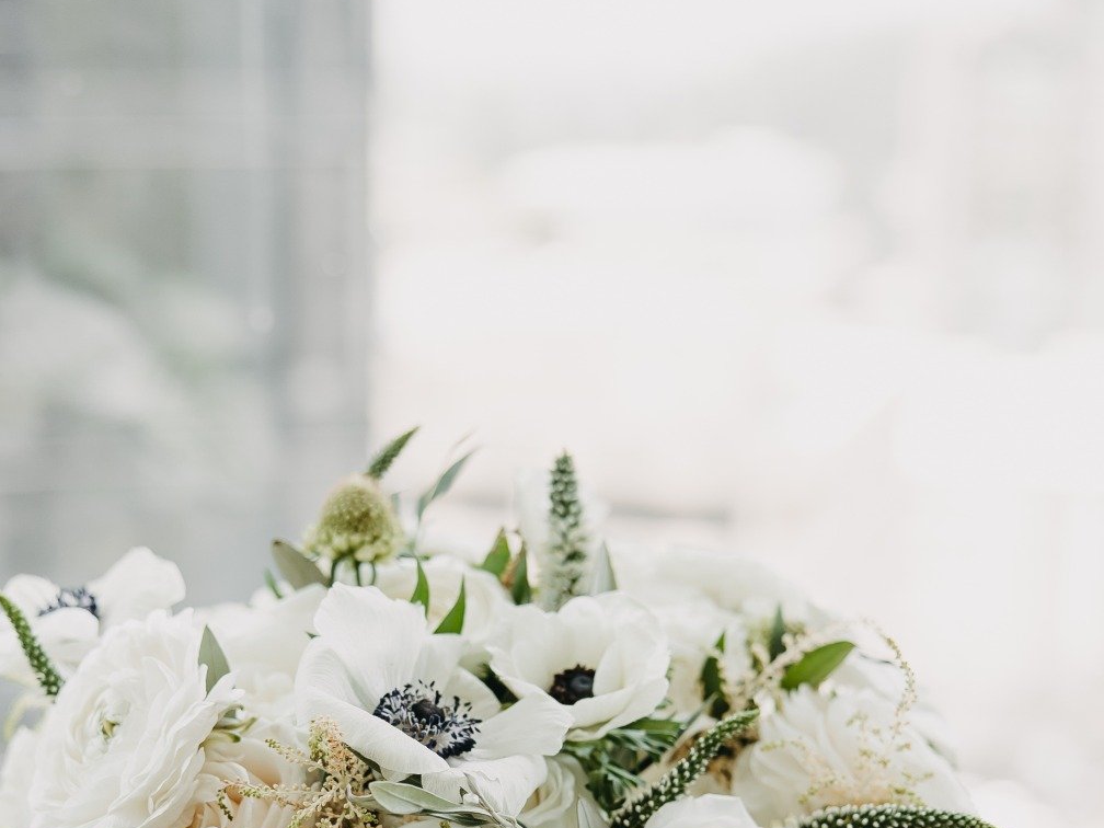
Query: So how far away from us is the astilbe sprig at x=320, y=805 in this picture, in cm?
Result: About 71 cm.
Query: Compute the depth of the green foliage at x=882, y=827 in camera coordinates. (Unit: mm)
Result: The depth is 734 mm.
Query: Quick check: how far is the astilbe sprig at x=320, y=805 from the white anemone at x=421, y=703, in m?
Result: Around 0.04 m, point to point.
